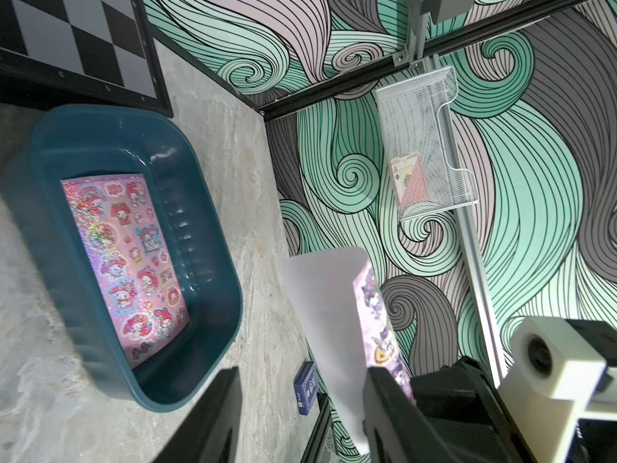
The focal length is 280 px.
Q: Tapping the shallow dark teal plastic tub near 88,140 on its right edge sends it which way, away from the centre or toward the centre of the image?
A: away from the centre
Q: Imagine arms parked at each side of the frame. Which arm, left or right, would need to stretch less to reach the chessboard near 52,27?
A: left
